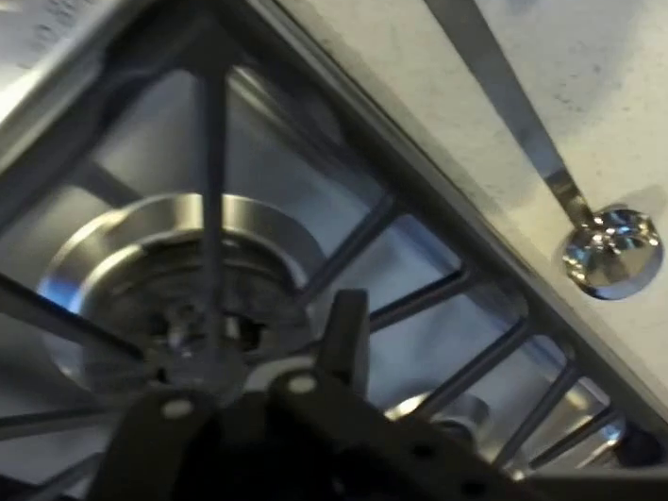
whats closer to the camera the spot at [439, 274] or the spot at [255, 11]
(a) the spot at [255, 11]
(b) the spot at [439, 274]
(a)
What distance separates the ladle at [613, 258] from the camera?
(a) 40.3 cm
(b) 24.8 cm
(a)
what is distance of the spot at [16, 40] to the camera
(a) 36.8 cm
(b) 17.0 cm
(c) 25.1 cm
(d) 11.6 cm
(c)
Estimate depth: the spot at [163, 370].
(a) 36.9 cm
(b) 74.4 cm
(a)
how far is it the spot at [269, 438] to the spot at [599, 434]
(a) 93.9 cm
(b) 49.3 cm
(b)
